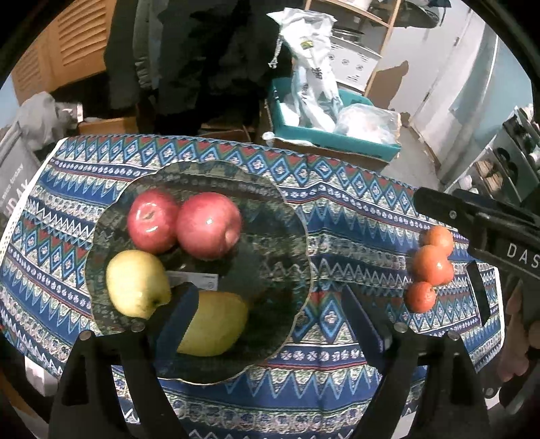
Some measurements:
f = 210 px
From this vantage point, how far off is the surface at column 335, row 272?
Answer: It's roughly 22.5 cm from the lens.
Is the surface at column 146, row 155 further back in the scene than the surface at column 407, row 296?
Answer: yes
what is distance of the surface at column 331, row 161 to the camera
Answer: Somewhere near 31.0 cm.
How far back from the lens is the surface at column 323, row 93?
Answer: I'd estimate 41.7 cm.
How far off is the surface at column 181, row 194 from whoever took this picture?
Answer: Approximately 25.7 cm.
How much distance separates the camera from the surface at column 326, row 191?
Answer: Estimated at 27.4 cm.
